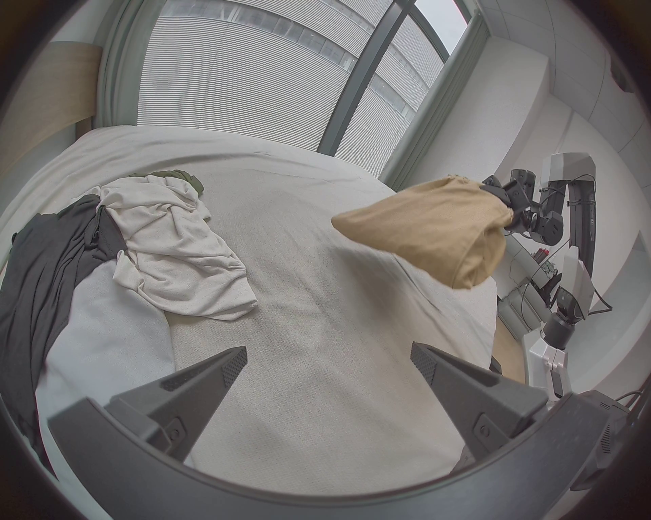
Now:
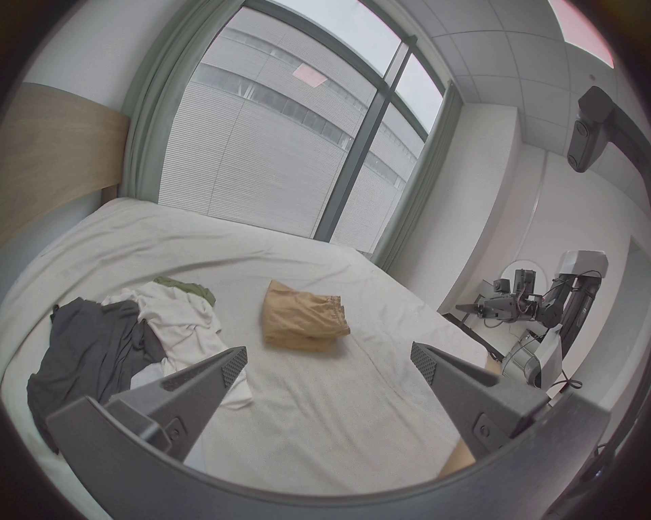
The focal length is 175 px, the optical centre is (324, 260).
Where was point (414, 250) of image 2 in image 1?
[423, 175]
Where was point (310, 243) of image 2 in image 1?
[313, 154]
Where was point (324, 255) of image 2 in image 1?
[331, 164]
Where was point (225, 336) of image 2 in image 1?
[215, 224]
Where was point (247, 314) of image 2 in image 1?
[245, 203]
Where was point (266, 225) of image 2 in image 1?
[261, 136]
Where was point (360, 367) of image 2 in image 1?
[388, 270]
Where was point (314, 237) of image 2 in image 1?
[316, 151]
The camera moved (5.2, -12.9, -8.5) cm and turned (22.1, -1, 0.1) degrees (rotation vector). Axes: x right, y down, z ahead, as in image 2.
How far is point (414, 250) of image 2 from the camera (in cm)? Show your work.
Match in image 1: (423, 175)
Lens distortion: too large to triangulate
Depth by eye ≈ 199.8 cm
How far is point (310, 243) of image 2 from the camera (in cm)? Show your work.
Match in image 1: (313, 154)
Lens distortion: too large to triangulate
Depth by eye ≈ 130.6 cm
